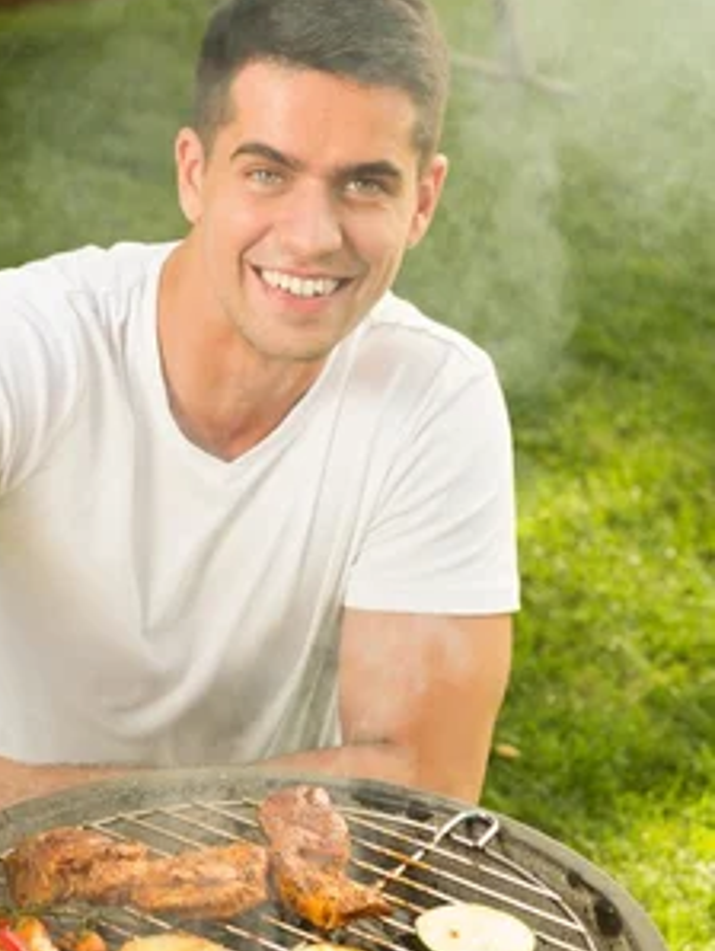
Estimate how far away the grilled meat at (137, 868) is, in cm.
229.9
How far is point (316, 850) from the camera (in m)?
2.32
